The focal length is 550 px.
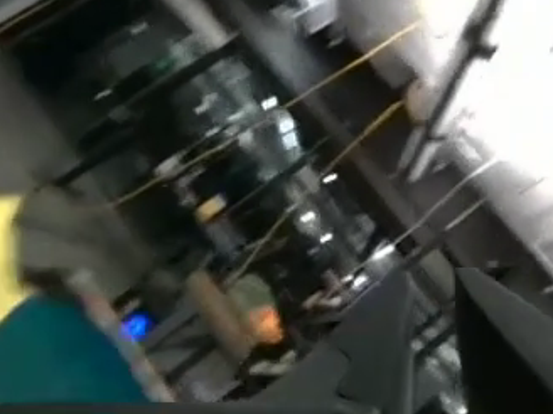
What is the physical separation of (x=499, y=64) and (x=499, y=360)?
12.352 ft

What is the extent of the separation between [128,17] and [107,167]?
1306 mm

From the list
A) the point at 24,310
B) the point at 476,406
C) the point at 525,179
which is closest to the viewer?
the point at 476,406

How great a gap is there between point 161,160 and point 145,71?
820 mm

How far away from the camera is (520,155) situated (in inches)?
153.84

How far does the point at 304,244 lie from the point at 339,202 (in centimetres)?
47.5

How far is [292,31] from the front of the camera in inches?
191.03

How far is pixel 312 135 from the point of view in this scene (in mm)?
4793

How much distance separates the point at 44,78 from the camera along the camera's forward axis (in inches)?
197.39

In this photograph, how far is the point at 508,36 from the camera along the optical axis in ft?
10.32

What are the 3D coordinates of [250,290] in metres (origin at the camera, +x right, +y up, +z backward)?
(-0.102, -0.364, -2.450)

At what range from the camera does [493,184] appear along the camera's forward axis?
14.769 ft

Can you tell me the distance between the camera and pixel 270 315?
2.46 meters

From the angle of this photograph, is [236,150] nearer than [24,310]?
No

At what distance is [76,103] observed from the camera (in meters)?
5.02

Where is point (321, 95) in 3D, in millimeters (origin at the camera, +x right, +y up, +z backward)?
(406, 987, -4814)

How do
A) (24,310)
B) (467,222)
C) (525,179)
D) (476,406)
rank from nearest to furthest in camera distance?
1. (476,406)
2. (24,310)
3. (525,179)
4. (467,222)

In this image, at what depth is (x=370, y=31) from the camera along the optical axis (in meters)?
4.84

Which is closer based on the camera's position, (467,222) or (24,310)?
(24,310)

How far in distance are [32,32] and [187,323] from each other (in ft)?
11.70

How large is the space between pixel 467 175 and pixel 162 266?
276.9cm

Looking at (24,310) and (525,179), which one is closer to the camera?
(24,310)

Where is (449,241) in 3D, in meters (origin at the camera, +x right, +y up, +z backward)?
(1.533, -0.309, -4.672)
